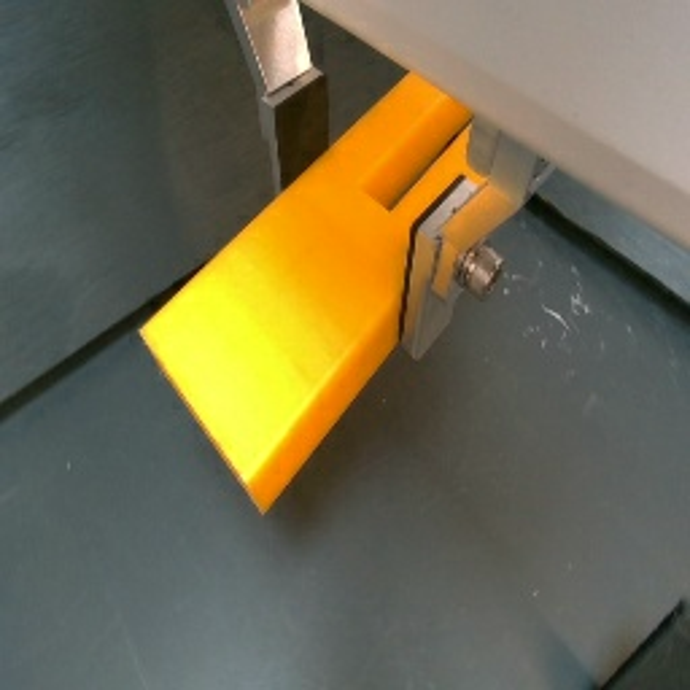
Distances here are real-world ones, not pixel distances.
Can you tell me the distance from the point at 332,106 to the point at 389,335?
14.7 cm

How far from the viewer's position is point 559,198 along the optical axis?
0.23 meters

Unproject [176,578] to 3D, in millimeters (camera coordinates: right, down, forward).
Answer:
(-59, 65, 154)

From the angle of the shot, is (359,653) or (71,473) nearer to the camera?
(359,653)

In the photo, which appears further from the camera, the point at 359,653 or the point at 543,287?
the point at 543,287

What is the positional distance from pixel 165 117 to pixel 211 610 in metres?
0.17

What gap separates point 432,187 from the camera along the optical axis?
0.506 ft

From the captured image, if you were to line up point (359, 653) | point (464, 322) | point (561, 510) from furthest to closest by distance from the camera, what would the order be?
point (464, 322)
point (561, 510)
point (359, 653)

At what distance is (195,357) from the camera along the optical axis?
128 millimetres

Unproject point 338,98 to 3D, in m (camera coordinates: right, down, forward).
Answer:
(0.001, -0.108, 0.245)

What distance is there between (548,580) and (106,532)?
16.8 centimetres

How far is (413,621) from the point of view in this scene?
0.15 m

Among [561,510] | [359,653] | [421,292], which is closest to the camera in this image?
[421,292]

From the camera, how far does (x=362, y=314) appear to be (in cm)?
13.1

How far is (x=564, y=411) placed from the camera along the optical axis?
185 mm

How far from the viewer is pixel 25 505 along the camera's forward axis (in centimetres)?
16.7

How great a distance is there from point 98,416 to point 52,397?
0.97 inches

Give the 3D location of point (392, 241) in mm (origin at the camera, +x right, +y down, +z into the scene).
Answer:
(19, -26, 143)

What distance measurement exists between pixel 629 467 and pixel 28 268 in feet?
0.86

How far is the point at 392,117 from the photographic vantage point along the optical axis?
170mm

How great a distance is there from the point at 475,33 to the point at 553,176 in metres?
0.19

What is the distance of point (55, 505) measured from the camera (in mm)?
167

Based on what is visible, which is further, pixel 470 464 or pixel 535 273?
pixel 535 273
